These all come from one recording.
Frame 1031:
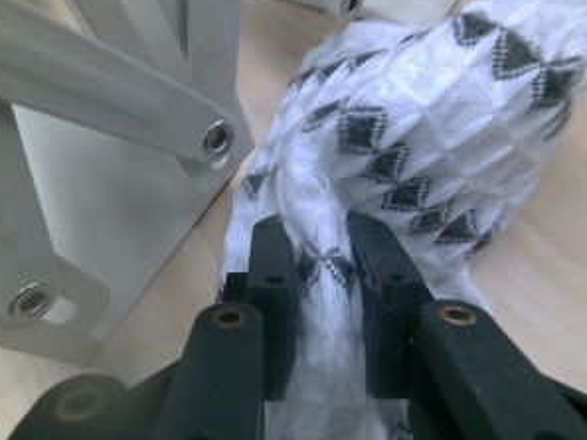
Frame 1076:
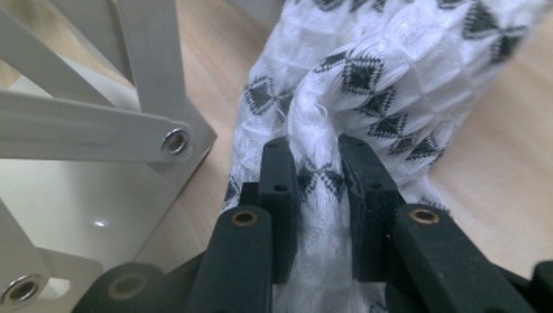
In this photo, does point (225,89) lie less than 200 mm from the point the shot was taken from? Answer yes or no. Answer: Yes
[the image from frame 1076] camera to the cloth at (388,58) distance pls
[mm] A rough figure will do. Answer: About 83 mm
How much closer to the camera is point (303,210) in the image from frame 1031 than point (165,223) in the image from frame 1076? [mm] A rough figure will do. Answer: 43 mm
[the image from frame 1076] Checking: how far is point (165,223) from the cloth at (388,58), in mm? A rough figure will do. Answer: About 101 mm
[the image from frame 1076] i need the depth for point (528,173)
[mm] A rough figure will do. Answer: About 112 mm
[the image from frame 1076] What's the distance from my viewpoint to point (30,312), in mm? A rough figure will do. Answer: About 98 mm
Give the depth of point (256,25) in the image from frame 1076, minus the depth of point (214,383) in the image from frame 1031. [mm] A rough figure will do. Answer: 114 mm
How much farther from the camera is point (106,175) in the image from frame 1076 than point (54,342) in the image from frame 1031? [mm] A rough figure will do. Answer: 46 mm
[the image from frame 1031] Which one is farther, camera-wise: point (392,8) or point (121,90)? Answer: Point (392,8)
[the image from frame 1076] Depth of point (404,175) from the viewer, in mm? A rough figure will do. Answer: About 96 mm
